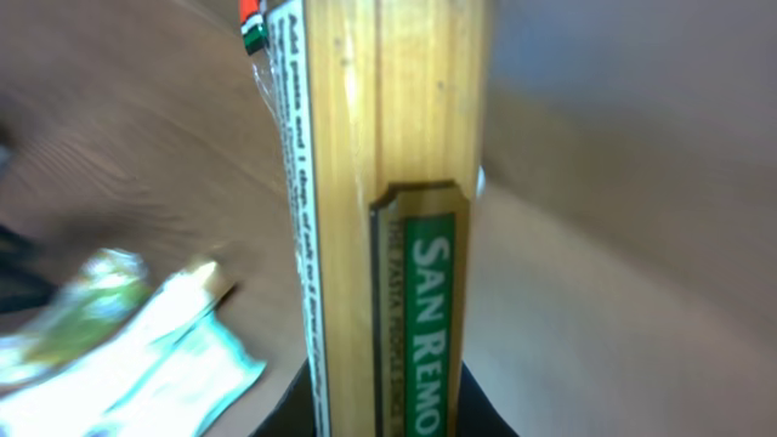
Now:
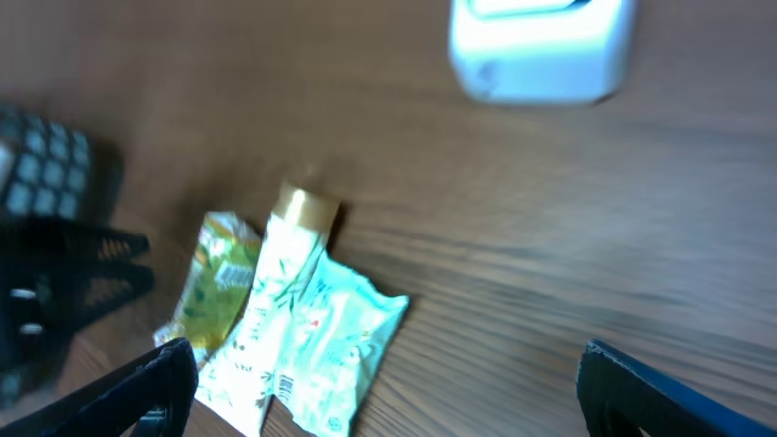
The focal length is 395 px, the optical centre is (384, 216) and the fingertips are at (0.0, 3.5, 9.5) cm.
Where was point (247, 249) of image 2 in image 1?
[136, 292]
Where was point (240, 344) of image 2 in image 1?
[85, 376]
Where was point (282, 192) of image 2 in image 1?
[194, 259]
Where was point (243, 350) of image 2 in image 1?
[86, 382]
